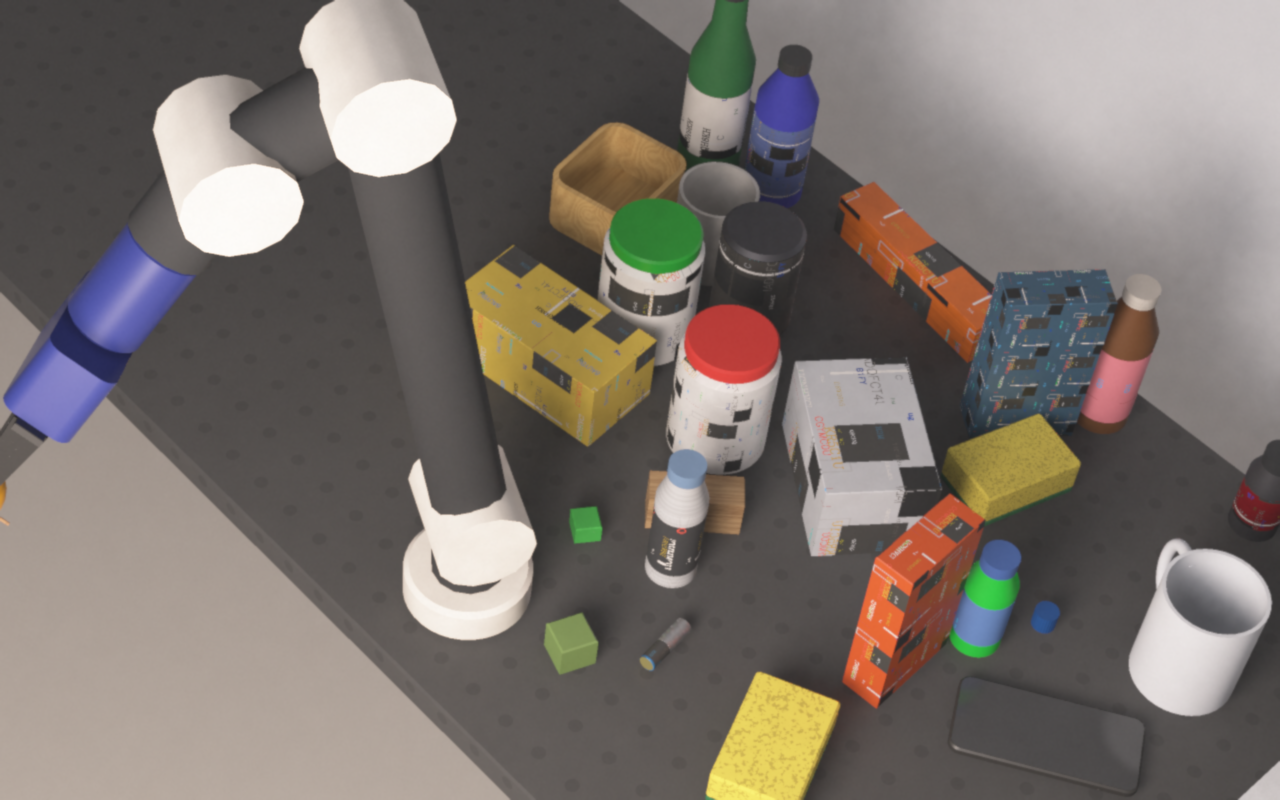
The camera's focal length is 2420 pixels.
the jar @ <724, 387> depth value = 2.0 meters.
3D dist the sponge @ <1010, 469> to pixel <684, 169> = 0.4 meters.
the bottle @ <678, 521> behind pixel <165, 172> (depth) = 0.4 meters.
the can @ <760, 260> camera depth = 2.1 meters.
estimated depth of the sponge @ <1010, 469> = 2.0 meters.
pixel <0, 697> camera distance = 2.9 meters.
